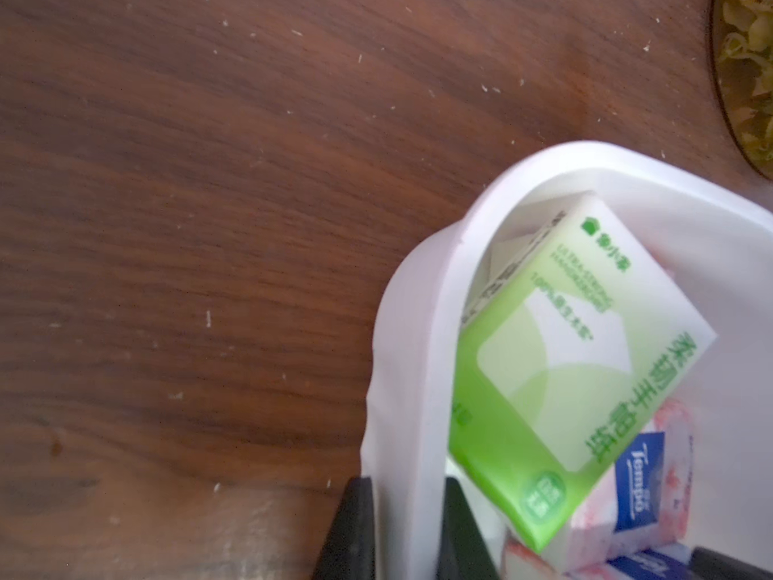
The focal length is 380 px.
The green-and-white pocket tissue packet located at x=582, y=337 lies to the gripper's right.
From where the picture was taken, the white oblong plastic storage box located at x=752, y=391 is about 15.2 cm away.
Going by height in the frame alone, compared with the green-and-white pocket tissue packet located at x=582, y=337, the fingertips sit lower.
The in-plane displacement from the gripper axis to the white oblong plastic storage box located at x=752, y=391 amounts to 13.5 cm right and 2.1 cm down.
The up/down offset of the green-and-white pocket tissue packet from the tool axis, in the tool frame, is 3.0 cm up.
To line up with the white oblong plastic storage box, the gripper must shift right.
